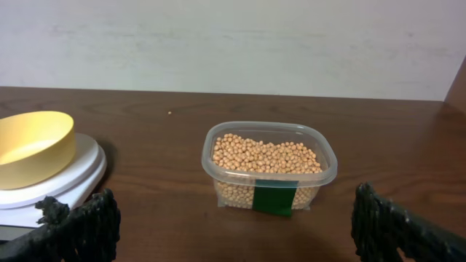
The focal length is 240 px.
Should a person facing the camera turn left to look at the white scale at (70, 185)?
Answer: No
Would the test x > width / 2 evaluate to true for the white scale at (70, 185)?
Answer: No
